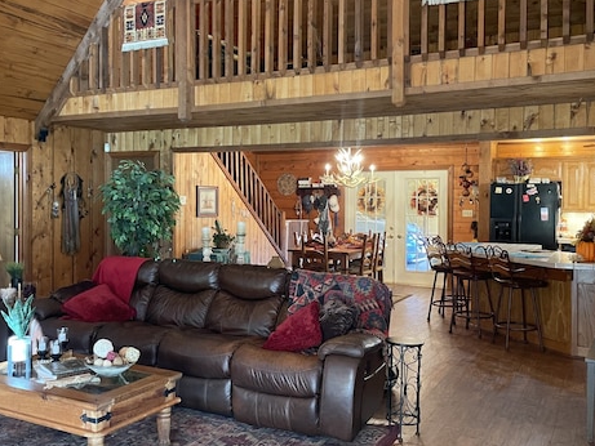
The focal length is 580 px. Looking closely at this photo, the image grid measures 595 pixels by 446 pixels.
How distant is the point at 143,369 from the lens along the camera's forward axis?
366 centimetres

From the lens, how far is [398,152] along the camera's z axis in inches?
424

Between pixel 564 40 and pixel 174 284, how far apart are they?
3614 mm

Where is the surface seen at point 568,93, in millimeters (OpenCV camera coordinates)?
(2275, -1095, 5004)

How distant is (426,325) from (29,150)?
17.1 ft

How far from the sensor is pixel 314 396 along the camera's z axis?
366 cm

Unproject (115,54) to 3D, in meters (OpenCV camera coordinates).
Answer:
(-2.00, -1.85, 6.22)

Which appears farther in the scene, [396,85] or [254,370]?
[396,85]

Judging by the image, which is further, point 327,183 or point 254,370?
point 327,183

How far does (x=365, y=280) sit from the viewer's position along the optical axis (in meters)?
4.45

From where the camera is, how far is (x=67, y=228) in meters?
7.16

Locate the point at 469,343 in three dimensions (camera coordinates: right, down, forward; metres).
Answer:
(1.82, 1.28, 6.36)

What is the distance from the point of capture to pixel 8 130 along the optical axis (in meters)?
6.46

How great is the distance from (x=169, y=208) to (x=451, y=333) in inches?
138

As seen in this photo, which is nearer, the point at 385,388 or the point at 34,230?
the point at 385,388

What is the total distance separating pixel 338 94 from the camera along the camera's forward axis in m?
4.96

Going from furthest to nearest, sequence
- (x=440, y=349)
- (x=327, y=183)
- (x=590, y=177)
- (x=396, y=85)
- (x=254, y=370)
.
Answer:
(x=327, y=183) → (x=590, y=177) → (x=440, y=349) → (x=396, y=85) → (x=254, y=370)

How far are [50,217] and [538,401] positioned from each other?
5.61 m

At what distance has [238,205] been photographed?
905cm

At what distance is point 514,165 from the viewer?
904 centimetres

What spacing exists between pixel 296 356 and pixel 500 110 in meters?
3.46

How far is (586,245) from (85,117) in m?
5.40

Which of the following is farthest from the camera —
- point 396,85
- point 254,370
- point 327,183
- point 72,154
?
point 327,183
